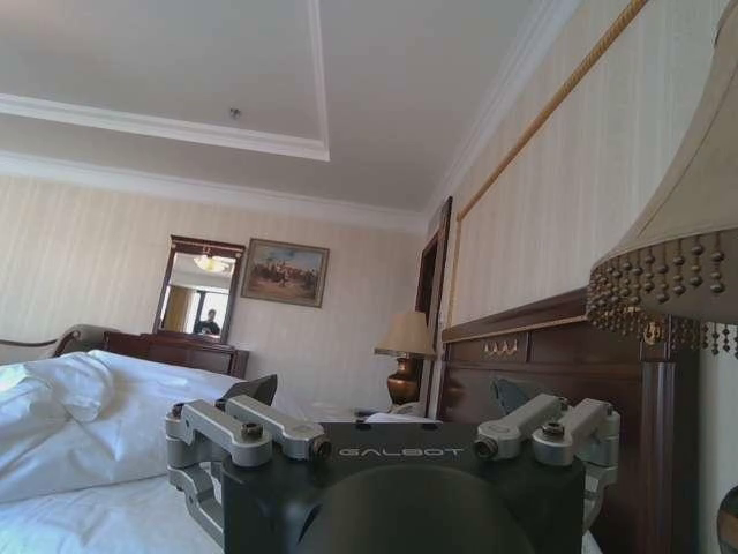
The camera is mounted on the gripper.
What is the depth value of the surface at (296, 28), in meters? 2.452 m.
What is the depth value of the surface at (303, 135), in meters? 3.648 m.
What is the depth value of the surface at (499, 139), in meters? 2.421 m.
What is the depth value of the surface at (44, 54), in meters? 3.005 m.
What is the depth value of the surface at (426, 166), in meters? 3.630 m.
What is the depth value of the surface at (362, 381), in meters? 4.423 m.
